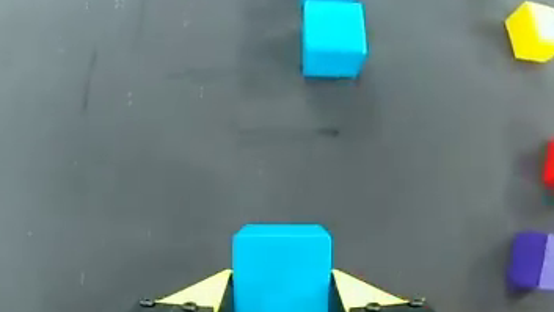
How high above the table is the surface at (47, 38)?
0.0 centimetres

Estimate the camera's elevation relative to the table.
16.8 centimetres

